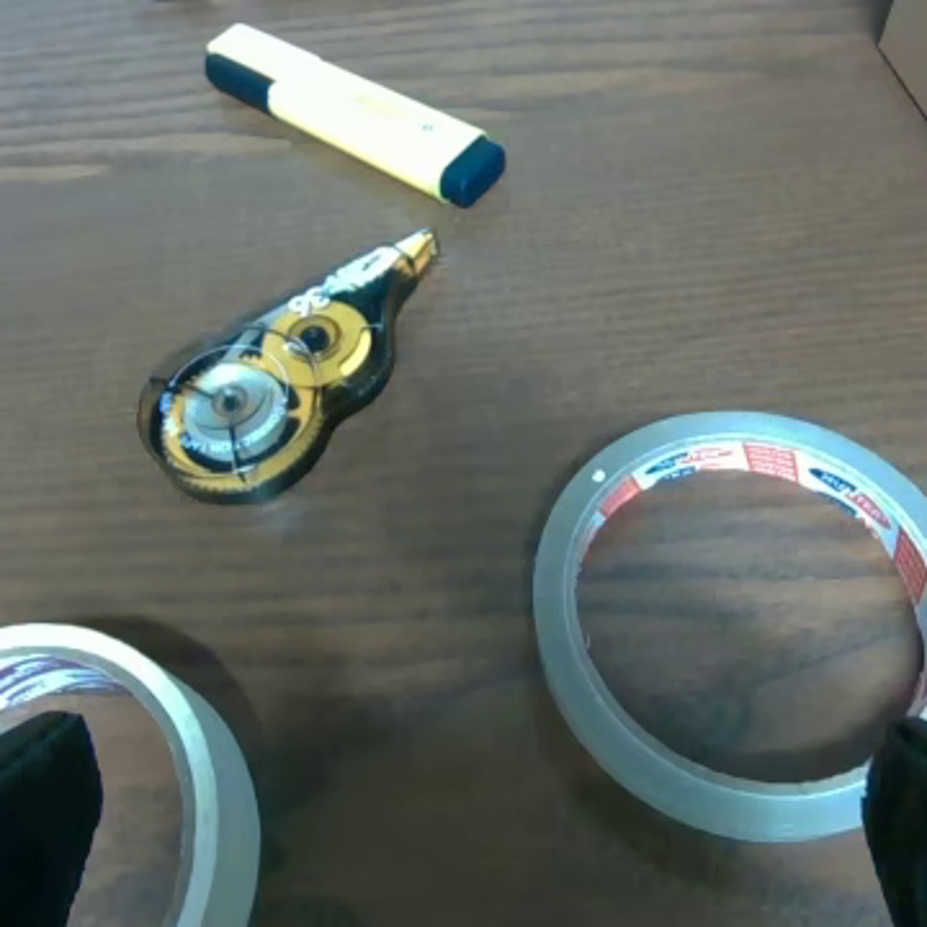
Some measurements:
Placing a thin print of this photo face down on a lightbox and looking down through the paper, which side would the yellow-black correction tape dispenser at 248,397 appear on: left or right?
right

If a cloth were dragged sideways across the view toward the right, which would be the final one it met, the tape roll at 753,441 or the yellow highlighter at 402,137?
the tape roll

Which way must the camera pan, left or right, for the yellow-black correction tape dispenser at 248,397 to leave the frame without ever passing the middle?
right

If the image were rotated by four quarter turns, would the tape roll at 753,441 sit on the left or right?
right

